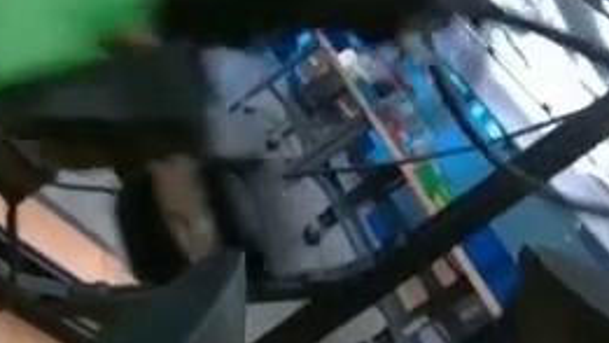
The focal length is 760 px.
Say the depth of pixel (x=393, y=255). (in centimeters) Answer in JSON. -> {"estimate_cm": 76.0}
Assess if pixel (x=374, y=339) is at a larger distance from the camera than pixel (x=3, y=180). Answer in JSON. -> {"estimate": true}
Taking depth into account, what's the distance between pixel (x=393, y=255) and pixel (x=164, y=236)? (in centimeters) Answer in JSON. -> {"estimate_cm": 55.4}
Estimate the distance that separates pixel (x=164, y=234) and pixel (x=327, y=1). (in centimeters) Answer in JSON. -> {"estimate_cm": 8.5}
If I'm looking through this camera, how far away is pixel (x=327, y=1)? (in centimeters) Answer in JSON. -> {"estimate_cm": 19.5}
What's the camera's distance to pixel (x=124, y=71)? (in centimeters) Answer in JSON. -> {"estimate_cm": 18.1}
